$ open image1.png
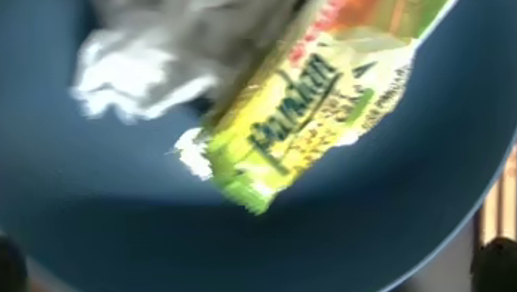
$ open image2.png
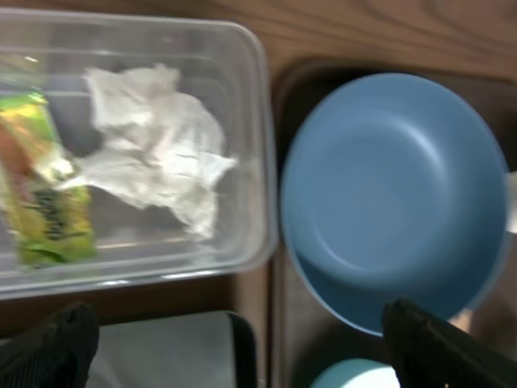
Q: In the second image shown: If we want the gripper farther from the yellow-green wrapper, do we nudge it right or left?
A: right
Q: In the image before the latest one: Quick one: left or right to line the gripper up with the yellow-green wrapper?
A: right
